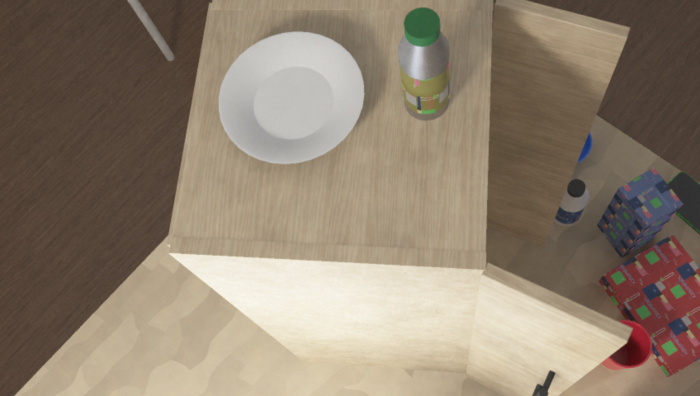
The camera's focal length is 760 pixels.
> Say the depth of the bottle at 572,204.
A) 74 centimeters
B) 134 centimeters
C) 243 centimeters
B)
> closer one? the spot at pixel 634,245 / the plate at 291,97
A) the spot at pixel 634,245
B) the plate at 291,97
B)
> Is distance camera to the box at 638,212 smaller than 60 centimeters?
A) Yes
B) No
B)
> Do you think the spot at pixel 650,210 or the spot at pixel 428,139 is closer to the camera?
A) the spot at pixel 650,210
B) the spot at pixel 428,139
B)
